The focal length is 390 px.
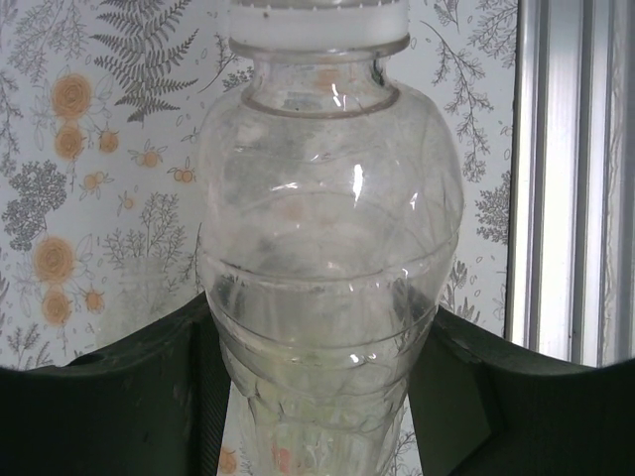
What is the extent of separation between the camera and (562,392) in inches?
1.77

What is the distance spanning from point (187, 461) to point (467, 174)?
0.266m

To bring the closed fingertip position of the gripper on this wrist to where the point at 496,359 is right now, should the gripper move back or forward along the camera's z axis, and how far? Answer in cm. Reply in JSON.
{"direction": "back", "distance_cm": 7.5}

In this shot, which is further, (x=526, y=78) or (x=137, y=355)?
(x=526, y=78)

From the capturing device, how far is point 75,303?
33.9 cm

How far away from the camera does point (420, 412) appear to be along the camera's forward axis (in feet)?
0.369

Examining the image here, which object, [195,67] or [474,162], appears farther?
[195,67]

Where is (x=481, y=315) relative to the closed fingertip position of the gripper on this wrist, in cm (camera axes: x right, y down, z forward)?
(12.3, 3.8, 13.7)

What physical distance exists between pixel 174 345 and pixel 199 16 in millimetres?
327

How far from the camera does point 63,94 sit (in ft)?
1.132

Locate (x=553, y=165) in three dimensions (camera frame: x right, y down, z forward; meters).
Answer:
(0.175, -0.054, 0.281)

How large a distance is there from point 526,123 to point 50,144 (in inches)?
15.71

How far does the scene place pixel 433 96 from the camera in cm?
29.5

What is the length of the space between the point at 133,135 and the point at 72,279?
0.451ft

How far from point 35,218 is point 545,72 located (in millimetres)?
439

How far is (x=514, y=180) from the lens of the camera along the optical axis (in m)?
0.285

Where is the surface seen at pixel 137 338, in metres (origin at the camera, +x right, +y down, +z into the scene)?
(-0.041, 0.023, 0.090)

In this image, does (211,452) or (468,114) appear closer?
(211,452)

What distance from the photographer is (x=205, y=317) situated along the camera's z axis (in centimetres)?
10.7

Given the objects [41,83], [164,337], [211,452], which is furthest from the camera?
[41,83]

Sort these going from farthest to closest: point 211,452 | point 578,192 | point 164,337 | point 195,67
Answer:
point 195,67, point 578,192, point 211,452, point 164,337

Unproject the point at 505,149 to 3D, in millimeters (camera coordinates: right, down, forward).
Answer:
(142, -66, 286)

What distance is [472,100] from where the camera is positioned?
11.43 inches

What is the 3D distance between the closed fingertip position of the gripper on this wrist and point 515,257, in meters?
0.199

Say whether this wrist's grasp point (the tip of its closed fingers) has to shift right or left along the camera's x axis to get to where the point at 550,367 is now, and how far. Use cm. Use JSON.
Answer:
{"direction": "right", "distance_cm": 4.1}

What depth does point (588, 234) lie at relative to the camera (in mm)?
276

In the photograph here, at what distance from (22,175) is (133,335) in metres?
0.350
